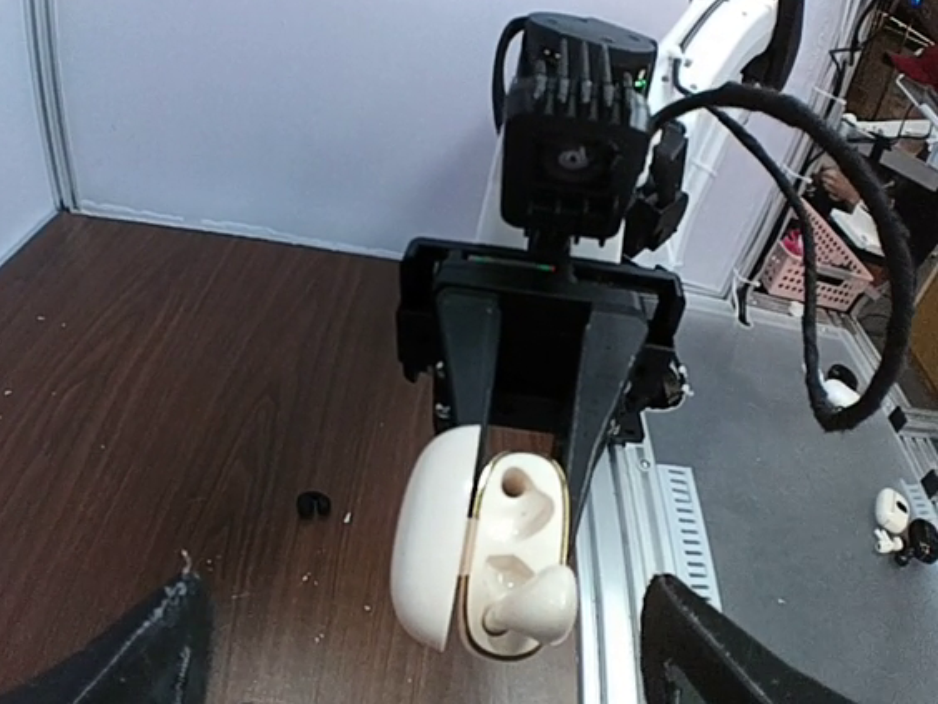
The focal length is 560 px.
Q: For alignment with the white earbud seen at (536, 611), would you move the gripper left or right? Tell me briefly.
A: Right, no doubt.
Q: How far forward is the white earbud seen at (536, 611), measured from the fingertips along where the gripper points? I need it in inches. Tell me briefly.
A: 0.2 inches more.
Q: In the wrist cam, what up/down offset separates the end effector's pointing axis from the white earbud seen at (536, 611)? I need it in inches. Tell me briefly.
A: A correction of 0.3 inches down.
